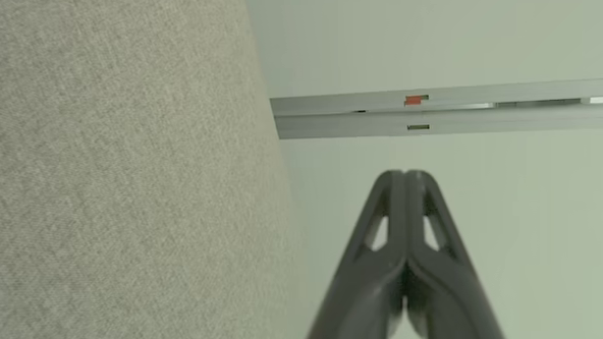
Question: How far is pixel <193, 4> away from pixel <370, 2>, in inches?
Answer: Between pixel <193, 4> and pixel <370, 2>, the distance is 16.6in.

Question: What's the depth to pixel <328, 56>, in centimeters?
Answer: Pixel <328, 56> appears at a camera distance of 73.6cm.

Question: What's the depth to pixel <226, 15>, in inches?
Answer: Pixel <226, 15> lies at roughly 14.5in from the camera.

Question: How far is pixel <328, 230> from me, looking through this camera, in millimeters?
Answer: The distance from the camera to pixel <328, 230> is 901mm.

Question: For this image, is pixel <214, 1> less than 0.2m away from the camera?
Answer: No.

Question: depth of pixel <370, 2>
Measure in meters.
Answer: The range from the camera to pixel <370, 2> is 0.682m.

